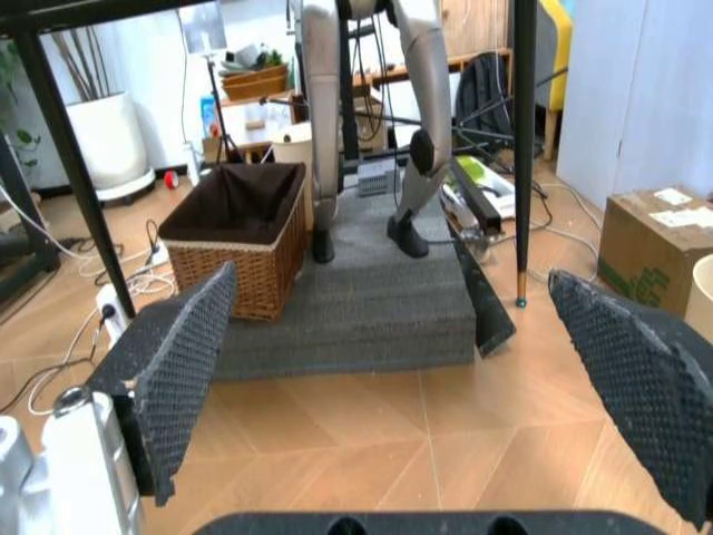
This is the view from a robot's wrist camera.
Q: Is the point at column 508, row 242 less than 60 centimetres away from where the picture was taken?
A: no
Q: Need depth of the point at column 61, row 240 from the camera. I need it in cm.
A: 193
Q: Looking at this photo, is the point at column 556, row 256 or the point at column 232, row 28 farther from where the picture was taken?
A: point at column 232, row 28
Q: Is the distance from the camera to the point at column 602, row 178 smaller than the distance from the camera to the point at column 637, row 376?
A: no
